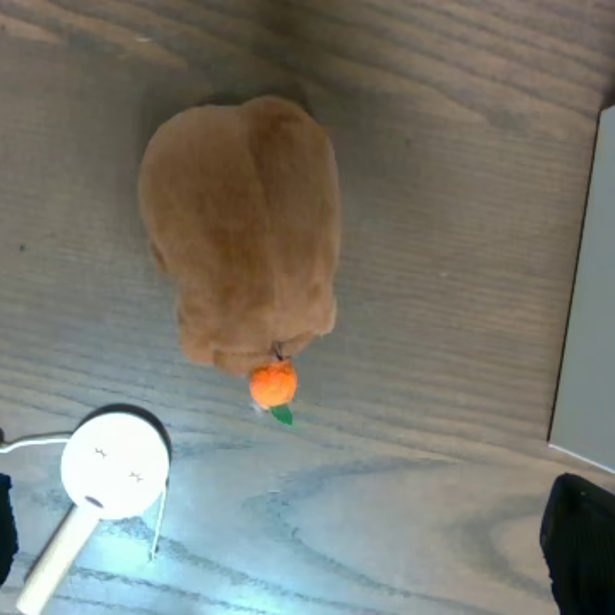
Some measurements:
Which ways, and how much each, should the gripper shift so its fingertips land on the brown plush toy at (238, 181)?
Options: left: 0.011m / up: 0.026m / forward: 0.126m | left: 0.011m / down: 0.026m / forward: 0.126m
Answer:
left: 0.011m / up: 0.026m / forward: 0.126m
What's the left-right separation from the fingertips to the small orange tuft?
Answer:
Right: 0.001m
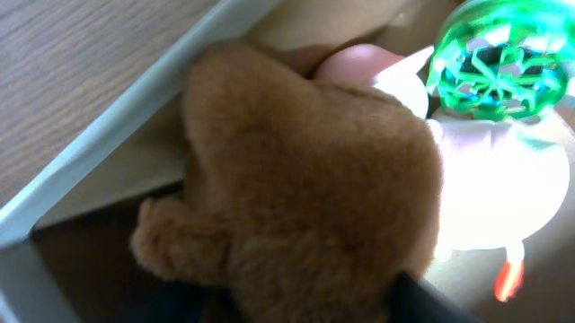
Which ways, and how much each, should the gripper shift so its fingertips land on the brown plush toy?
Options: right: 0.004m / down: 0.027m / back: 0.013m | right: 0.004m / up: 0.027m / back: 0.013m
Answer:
right: 0.004m / up: 0.027m / back: 0.013m
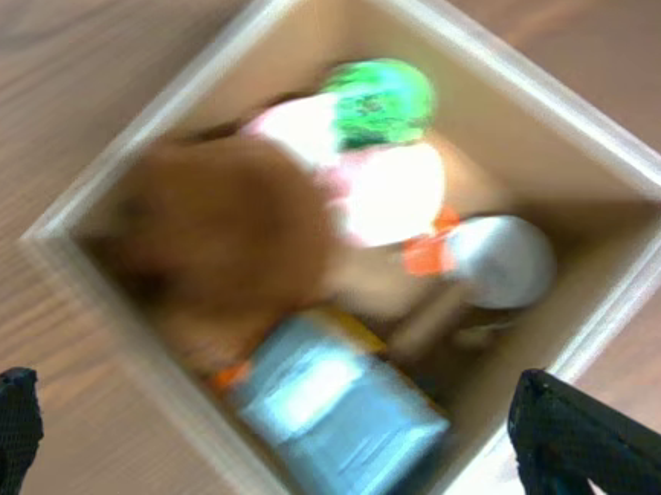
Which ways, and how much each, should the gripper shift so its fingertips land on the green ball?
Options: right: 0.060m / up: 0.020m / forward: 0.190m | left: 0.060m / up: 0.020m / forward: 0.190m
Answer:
right: 0.060m / up: 0.020m / forward: 0.190m
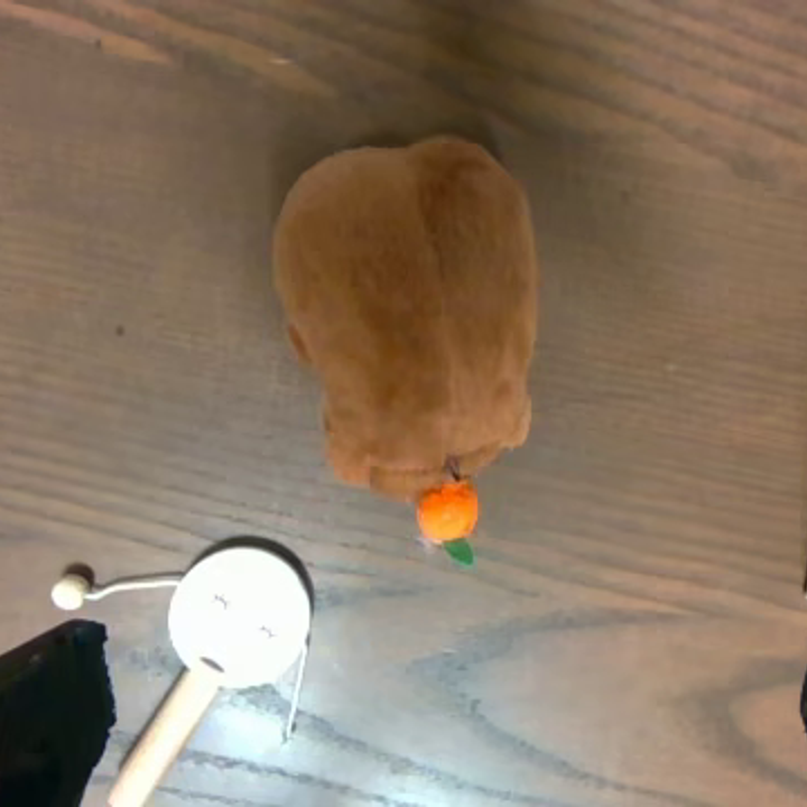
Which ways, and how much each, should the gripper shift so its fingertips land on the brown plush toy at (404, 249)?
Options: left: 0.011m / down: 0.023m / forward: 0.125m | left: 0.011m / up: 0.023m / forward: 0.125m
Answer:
left: 0.011m / up: 0.023m / forward: 0.125m
